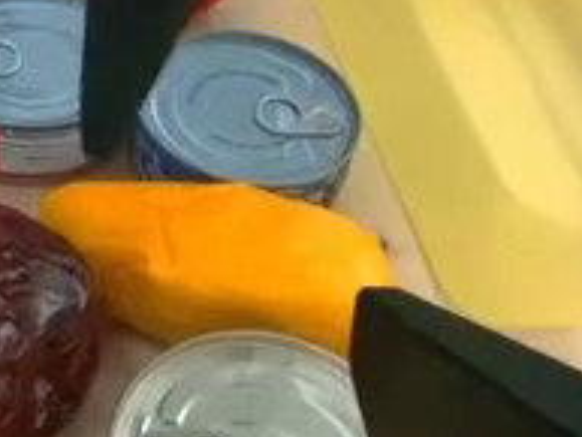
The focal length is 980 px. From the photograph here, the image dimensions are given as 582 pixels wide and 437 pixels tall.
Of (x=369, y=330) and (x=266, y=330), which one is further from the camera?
(x=266, y=330)

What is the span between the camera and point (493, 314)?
374 mm

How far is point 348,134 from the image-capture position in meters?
0.39

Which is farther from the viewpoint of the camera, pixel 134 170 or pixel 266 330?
pixel 134 170

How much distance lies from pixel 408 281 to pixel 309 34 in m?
0.14

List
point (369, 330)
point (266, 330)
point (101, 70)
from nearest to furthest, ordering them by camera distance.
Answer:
point (369, 330), point (101, 70), point (266, 330)

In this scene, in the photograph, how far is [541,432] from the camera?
0.267 feet

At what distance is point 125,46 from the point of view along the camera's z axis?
258 millimetres

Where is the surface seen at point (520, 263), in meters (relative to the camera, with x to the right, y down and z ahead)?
(0.072, 0.014, 0.351)

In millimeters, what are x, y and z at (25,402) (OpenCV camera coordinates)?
(-72, 51, 263)

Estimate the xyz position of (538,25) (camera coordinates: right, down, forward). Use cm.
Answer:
(11.4, -9.3, 50.4)

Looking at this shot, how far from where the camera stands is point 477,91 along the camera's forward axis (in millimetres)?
463

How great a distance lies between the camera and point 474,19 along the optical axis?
0.50m

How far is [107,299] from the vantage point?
1.057 feet

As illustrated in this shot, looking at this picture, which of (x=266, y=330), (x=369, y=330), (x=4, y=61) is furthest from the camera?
(x=4, y=61)

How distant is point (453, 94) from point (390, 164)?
64 millimetres

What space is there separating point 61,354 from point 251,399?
5.7 cm

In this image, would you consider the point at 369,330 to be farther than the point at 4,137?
No

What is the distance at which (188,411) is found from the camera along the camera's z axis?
28.2cm

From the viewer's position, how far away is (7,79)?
1.182 feet

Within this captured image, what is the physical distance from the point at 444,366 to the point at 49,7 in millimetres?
334

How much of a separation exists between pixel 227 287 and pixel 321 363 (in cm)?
3.6

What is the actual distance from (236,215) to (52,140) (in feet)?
0.26
